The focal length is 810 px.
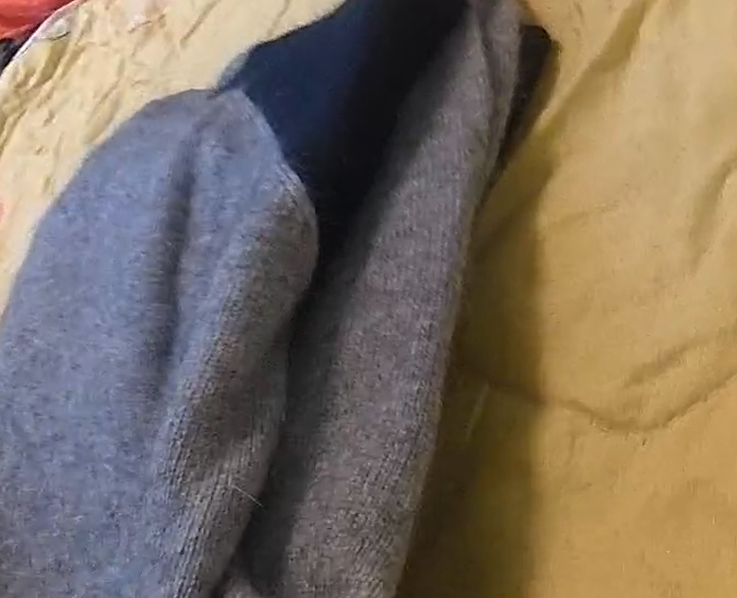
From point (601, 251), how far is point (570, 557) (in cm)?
6.8

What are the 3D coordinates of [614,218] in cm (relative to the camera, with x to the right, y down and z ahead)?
(5.4, -1.9, 17.4)

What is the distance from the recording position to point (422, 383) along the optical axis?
13.1 cm

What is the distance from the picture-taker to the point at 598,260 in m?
0.170

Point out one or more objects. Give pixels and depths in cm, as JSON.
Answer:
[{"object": "navy panel", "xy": [364, 60], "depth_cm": 18.9}]

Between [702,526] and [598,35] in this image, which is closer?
[702,526]

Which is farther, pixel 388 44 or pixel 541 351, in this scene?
pixel 388 44

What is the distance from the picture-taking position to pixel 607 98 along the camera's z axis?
198mm

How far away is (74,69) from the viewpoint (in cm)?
71.4

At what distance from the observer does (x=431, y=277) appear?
5.68 inches

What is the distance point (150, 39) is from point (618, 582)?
1.788 feet

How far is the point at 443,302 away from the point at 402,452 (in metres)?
0.030

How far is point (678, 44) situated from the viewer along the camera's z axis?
0.624ft

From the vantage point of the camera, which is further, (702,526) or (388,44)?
(388,44)

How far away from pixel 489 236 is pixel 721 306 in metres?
0.068

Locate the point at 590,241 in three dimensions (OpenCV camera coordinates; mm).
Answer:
(49, -14, 175)

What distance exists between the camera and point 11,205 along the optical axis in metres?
0.608

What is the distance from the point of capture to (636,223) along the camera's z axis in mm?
169
